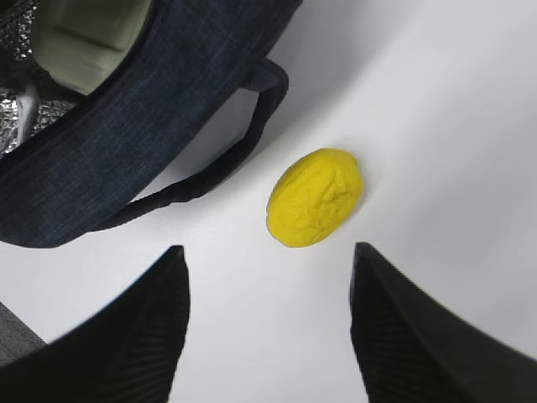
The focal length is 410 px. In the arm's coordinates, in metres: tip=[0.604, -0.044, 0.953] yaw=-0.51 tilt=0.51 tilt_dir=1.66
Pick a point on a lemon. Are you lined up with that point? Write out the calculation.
Lemon: pixel (315, 198)
Going straight down, the gripper lands at: (326, 227)
Gap right in the picture ≈ -0.005 m
Gap up in the picture ≈ 0.017 m
Picture right, in the arm's axes = (cos(yaw), sin(yaw)) = (cos(-0.51), sin(-0.51)) = (0.873, -0.488)
Picture up, in the arm's axes = (-sin(yaw), cos(yaw)) = (0.488, 0.873)
Move = gap right × picture right + gap up × picture up = -0.005 × (0.873, -0.488) + 0.017 × (0.488, 0.873) = (0.004, 0.017) m
Goal = tip + move = (0.604, -0.044) + (0.004, 0.017) = (0.608, -0.027) m
Length of the move = √(0.004² + 0.017²) = 0.017 m
Lined up (within 0.02 m)? 0.017 < 0.02, so yes
